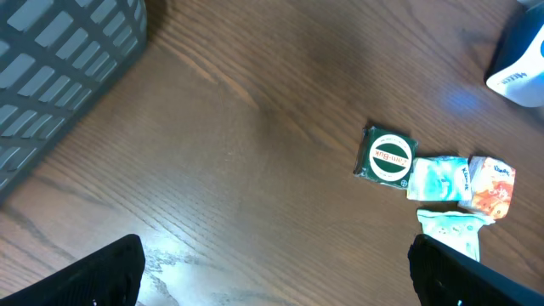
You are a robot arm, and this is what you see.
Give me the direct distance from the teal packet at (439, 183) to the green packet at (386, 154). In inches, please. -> 2.9 inches
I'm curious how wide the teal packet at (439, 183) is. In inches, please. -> 2.1 inches
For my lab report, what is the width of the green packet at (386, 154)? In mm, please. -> 65 millimeters
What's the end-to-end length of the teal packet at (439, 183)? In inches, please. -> 3.0 inches
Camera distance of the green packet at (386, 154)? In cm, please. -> 33.0 centimeters
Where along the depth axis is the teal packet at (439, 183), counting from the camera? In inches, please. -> 13.1 inches
